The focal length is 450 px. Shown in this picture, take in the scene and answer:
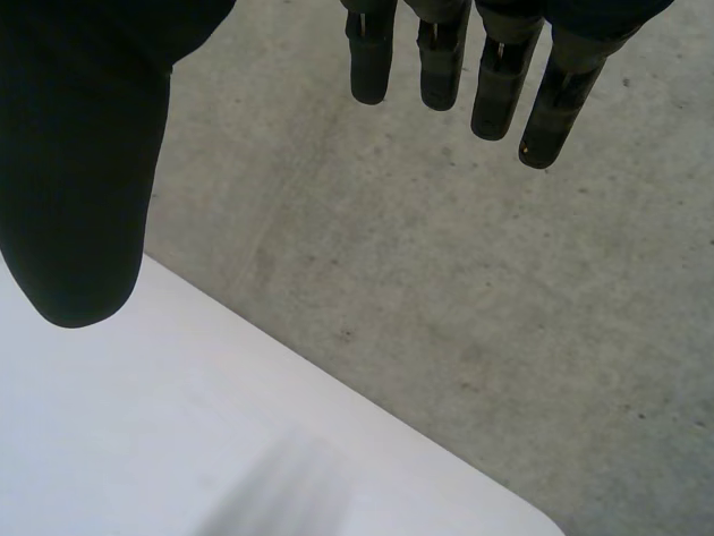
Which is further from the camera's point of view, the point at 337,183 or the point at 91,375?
the point at 337,183

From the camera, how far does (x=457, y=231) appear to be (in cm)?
67.7

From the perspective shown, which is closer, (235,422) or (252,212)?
(235,422)

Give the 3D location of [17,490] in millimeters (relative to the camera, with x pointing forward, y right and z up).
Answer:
(347, -268, -176)

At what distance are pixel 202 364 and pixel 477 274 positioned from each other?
0.413 metres

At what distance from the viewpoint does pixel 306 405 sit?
62.6cm

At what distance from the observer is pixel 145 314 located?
620mm

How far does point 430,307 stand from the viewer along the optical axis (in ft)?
2.293

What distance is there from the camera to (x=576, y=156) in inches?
24.75

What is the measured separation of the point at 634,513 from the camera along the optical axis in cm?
67.1

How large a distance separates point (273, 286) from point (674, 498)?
0.687 m

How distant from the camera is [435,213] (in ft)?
2.232

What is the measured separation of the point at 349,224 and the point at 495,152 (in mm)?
244

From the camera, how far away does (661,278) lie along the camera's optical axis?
0.624 meters

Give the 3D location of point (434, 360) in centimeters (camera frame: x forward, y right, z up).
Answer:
(70.7, 12.2, -14.7)

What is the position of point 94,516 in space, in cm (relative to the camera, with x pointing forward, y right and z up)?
(36.3, -21.6, -20.5)

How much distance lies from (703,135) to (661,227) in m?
0.129

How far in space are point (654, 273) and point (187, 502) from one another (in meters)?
0.647

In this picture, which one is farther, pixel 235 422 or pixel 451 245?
pixel 451 245

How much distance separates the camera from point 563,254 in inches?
25.49

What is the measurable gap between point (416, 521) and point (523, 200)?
1.498 feet
